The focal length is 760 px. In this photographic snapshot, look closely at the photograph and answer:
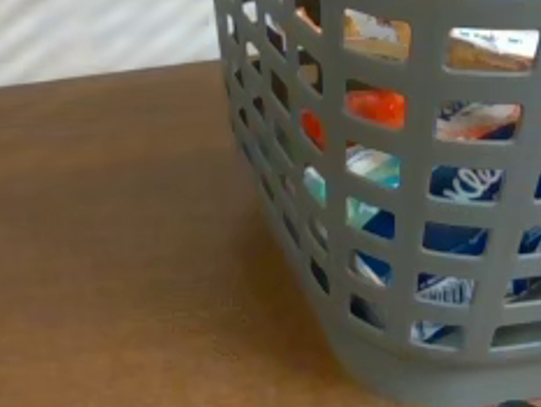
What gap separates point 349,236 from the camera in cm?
28.2

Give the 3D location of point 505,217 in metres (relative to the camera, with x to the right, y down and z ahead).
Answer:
(0.069, 0.004, 0.250)

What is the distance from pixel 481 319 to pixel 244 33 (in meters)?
0.157

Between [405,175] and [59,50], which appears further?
[59,50]

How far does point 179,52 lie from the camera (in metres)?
0.614

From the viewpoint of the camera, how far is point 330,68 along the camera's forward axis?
0.809 feet

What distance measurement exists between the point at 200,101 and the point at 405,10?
360 millimetres

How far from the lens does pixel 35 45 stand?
573mm

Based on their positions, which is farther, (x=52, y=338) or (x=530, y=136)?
(x=52, y=338)

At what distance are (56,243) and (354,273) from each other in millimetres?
191

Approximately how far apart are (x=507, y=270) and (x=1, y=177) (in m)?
0.321

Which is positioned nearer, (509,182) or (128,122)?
(509,182)

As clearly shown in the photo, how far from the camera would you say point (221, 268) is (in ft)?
1.312

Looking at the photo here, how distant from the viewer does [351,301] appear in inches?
12.10

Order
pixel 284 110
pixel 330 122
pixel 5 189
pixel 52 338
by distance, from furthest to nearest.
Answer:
pixel 5 189 > pixel 52 338 > pixel 284 110 > pixel 330 122

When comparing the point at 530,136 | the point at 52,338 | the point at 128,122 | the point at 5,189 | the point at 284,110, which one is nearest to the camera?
the point at 530,136

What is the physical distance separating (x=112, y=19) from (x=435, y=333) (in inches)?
15.26

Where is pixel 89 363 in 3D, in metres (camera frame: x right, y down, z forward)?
(-0.083, 0.074, 0.339)

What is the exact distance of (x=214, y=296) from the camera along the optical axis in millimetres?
382

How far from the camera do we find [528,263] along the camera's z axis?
0.266 metres

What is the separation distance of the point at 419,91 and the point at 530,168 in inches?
1.58

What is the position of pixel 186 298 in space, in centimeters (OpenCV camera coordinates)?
(-4.3, 4.8, 37.9)

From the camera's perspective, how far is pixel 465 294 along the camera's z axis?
0.283 metres
